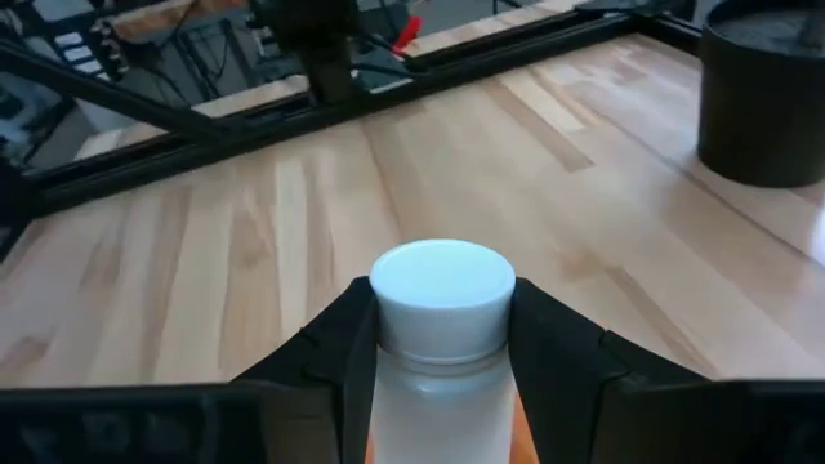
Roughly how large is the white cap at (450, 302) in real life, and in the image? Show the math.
Real size ≈ 2.9 cm
Endpoints: (378, 302), (508, 302)
Apparent size = 508 - 378 = 130 px
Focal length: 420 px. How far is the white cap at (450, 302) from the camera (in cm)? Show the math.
Depth = focal length · real size / apparent size = 420 · 2.9 / 130 = 9.4 cm
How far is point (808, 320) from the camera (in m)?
0.219
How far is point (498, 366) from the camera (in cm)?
9.8
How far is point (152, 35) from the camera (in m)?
1.241
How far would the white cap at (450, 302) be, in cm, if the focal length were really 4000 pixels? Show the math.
Depth = focal length · real size / apparent size = 4000 · 2.9 / 130 = 89.2 cm
